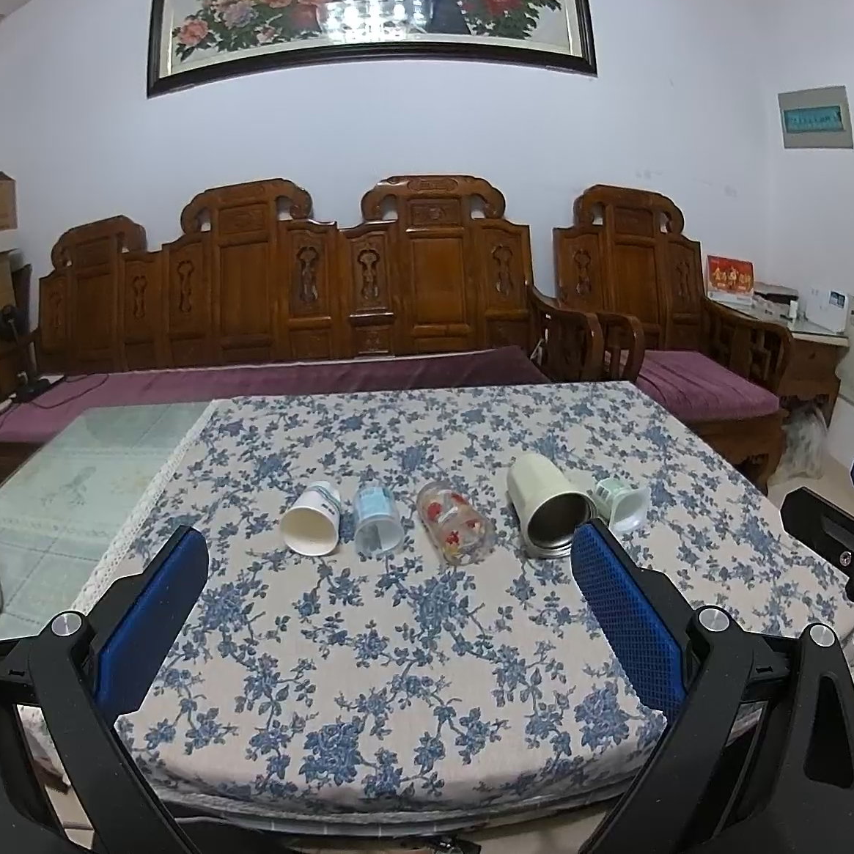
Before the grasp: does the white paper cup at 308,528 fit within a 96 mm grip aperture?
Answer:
yes
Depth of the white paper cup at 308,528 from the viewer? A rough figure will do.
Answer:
51 cm
